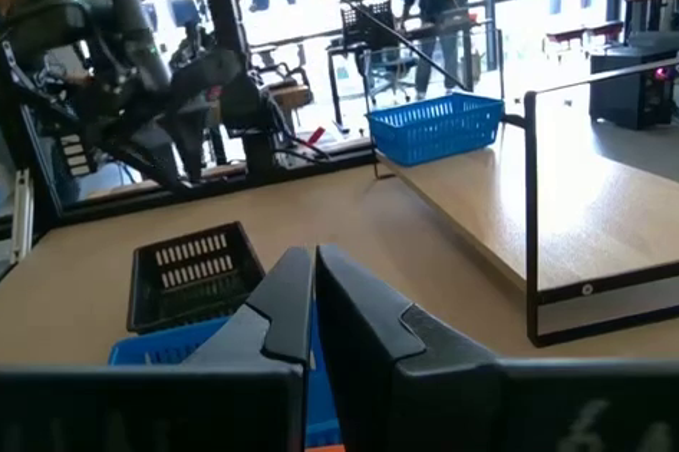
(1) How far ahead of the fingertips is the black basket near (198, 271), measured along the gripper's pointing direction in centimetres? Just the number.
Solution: 35.2
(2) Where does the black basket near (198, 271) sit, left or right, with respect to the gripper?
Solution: left
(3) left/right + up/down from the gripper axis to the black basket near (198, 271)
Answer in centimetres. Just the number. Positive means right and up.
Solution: (-10.3, -20.1)
